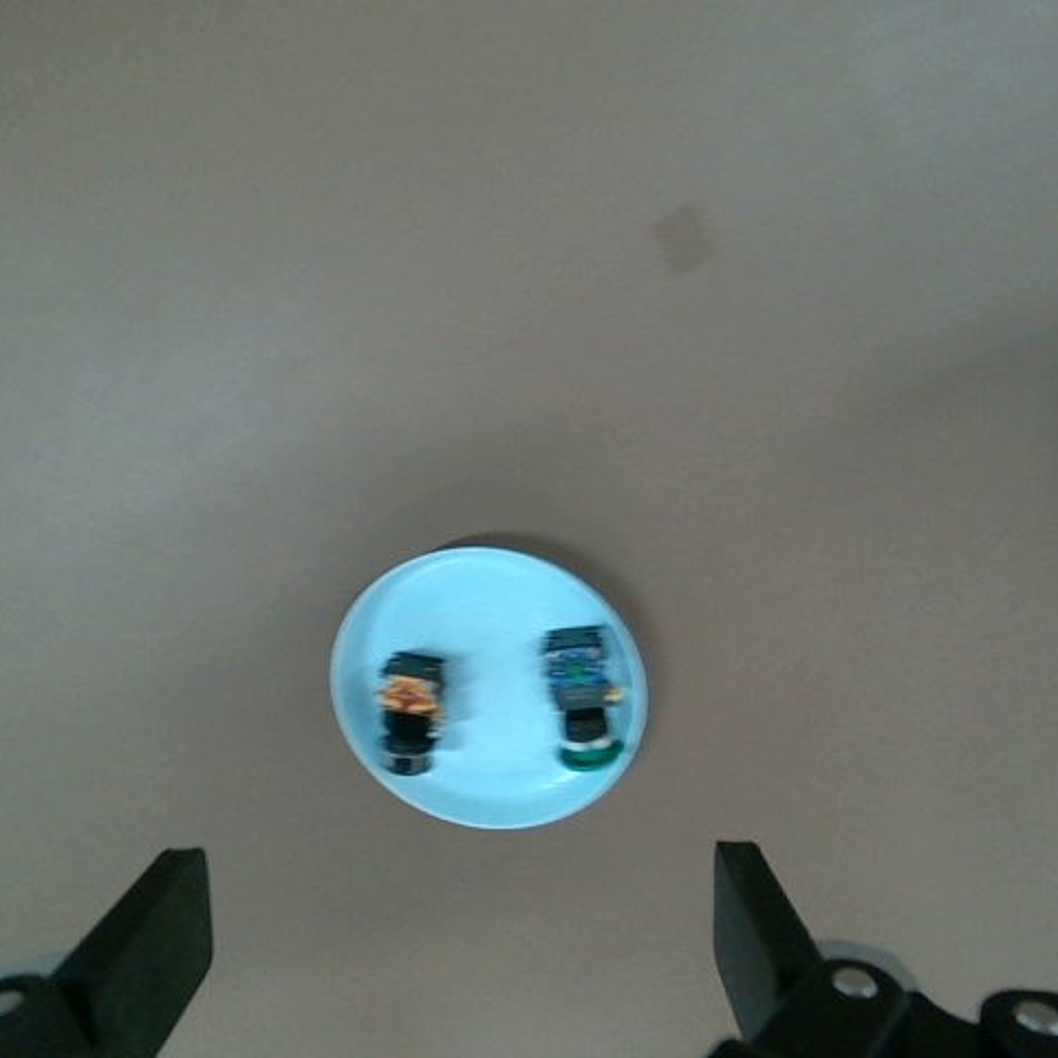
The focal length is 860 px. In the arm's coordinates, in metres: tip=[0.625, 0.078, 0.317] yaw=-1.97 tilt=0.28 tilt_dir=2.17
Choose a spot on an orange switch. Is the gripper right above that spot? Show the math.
Orange switch: pixel (408, 706)
Spot straight below the gripper: (591, 463)
Gap right in the image ≈ -0.102 m
Gap up in the image ≈ -0.139 m
Image right, in the arm's axes = (cos(yaw), sin(yaw)) = (cos(-1.97), sin(-1.97)) = (-0.389, -0.921)
Image up, in the arm's axes = (-sin(yaw), cos(yaw)) = (0.921, -0.389)
Move = gap right · image right + gap up · image up = -0.102 · (-0.389, -0.921) + (-0.139) · (0.921, -0.389) = (-0.088, 0.148) m
Target = tip + move = (0.625, 0.078) + (-0.088, 0.148) = (0.537, 0.226) m
Distance to move = √((-0.088)² + 0.148²) = 0.172 m
Lined up (within 0.02 m)? 0.172 ≥ 0.02, so no
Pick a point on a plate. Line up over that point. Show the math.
Plate: pixel (488, 629)
Spot straight below the gripper: (591, 463)
Gap right in the image ≈ -0.059 m
Gap up in the image ≈ -0.101 m
Image right, in the arm's axes = (cos(yaw), sin(yaw)) = (cos(-1.97), sin(-1.97)) = (-0.389, -0.921)
Image up, in the arm's axes = (-sin(yaw), cos(yaw)) = (0.921, -0.389)
Move = gap right · image right + gap up · image up = -0.059 · (-0.389, -0.921) + (-0.101) · (0.921, -0.389) = (-0.070, 0.094) m
Target = tip + move = (0.625, 0.078) + (-0.070, 0.094) = (0.555, 0.172) m
Distance to move = √((-0.070)² + 0.094²) = 0.117 m
Lined up before moving (within 0.02 m)? 0.117 ≥ 0.02, so no
